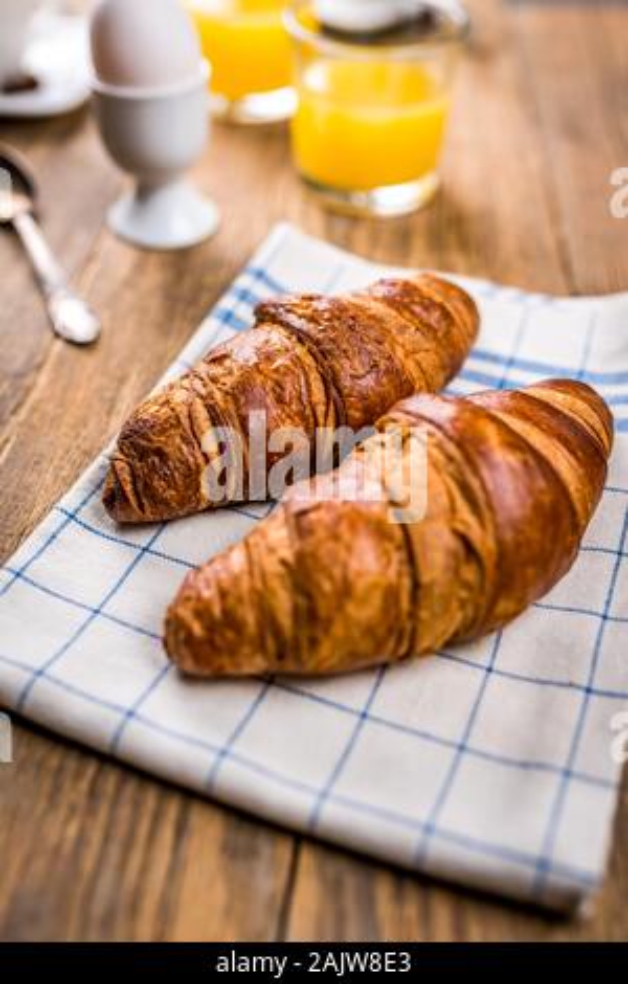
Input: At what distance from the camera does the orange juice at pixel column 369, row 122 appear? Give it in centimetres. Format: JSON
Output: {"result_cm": 70.0}
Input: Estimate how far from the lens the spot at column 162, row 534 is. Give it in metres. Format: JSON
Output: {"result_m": 0.539}
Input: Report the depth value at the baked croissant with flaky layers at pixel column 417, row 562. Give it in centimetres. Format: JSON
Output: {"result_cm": 48.8}
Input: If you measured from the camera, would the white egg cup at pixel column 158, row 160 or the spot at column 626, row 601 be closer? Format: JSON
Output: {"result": "spot at column 626, row 601"}
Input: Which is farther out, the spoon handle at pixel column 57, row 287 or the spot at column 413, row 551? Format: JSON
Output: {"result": "spoon handle at pixel column 57, row 287"}
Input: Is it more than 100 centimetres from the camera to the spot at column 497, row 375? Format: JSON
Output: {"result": false}
